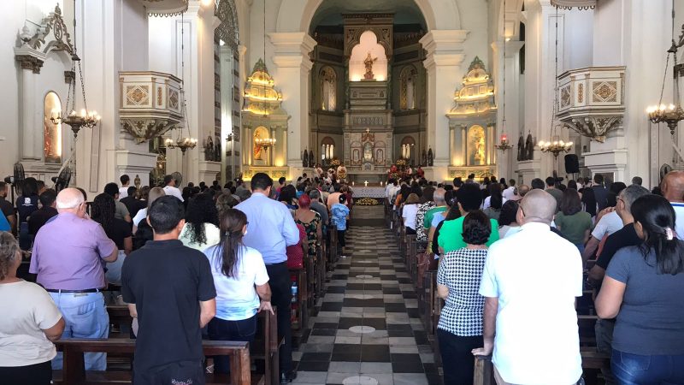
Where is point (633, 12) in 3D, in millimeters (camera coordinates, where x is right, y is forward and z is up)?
(5593, 10992, 3447)

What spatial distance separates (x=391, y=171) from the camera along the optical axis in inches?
1036

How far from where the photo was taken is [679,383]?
2.97 metres

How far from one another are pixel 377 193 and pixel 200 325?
22620 mm

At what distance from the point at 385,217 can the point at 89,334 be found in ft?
54.4

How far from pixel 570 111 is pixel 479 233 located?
864 cm

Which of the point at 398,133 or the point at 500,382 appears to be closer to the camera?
the point at 500,382

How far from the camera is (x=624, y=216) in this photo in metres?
4.32

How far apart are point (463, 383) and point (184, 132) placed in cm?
1320

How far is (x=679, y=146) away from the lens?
42.9 feet

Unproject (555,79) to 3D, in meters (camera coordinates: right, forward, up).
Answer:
(5.74, 15.43, 3.02)

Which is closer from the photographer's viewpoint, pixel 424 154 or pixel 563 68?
pixel 563 68

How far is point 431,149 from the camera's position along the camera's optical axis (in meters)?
26.3

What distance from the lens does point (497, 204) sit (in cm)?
679

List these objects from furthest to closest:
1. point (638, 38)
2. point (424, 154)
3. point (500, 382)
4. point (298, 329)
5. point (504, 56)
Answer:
point (424, 154), point (504, 56), point (638, 38), point (298, 329), point (500, 382)

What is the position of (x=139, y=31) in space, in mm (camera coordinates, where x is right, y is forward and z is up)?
(-4388, 12453, 3497)

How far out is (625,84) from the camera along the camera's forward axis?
11188 millimetres

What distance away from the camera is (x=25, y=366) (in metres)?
2.94

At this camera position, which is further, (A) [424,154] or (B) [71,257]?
(A) [424,154]

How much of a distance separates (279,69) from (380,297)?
1903 centimetres

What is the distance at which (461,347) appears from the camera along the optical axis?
3697 mm

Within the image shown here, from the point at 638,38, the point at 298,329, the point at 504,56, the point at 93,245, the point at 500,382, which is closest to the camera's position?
the point at 500,382

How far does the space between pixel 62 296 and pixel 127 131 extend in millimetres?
8185
